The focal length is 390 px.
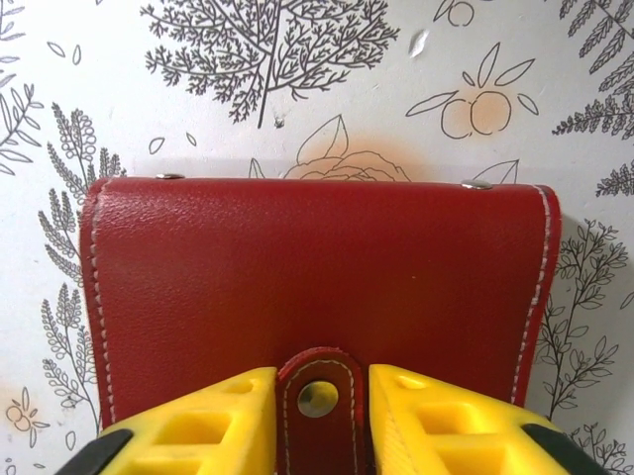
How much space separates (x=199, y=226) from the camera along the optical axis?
0.083m

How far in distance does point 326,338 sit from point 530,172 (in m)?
0.066

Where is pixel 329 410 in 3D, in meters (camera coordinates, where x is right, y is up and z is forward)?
(0.002, -0.039, 0.087)

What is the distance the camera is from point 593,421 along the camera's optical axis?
10.8cm

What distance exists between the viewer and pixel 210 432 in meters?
0.072

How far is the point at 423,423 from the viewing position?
71 mm

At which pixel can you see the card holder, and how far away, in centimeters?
[317, 278], 8.4 centimeters

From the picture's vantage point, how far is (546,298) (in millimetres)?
84

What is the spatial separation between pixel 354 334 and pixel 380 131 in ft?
0.167

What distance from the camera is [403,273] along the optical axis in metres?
0.084

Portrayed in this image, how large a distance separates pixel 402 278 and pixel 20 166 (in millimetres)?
106

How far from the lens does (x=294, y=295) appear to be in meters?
0.085

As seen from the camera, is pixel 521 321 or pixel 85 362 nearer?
pixel 521 321

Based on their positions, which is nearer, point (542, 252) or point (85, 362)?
point (542, 252)

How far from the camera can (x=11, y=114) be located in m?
0.102

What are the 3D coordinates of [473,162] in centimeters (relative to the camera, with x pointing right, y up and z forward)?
(3.9, 1.9, 9.8)

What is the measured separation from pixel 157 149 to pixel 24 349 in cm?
7.3
